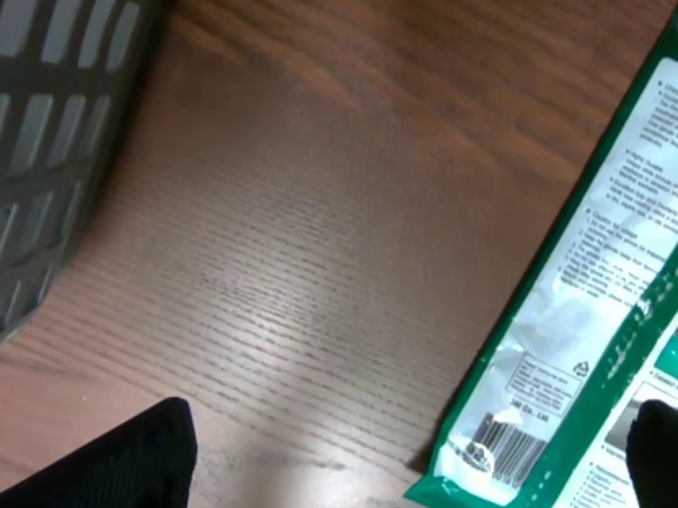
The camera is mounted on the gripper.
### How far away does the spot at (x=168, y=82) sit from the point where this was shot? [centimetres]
Estimated at 25.9 cm.

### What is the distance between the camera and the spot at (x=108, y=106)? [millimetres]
Depth: 218 mm.

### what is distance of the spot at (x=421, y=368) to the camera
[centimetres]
Close to 28.0 cm.

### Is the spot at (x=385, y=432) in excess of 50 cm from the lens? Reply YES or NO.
NO.

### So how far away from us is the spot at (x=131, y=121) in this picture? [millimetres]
264 mm or so.

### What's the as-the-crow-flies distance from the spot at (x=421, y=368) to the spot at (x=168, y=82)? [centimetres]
The distance is about 18.9 cm.

